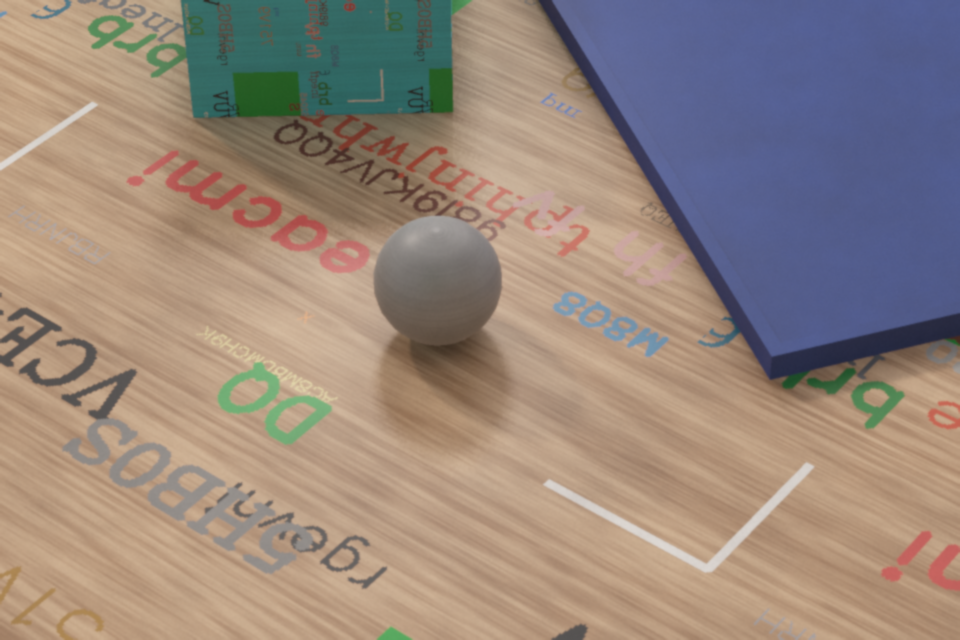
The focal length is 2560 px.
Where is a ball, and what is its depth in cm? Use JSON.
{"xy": [437, 280], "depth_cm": 82.6}
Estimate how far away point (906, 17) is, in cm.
99.1
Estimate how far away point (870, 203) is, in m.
0.905
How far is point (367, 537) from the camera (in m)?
0.789
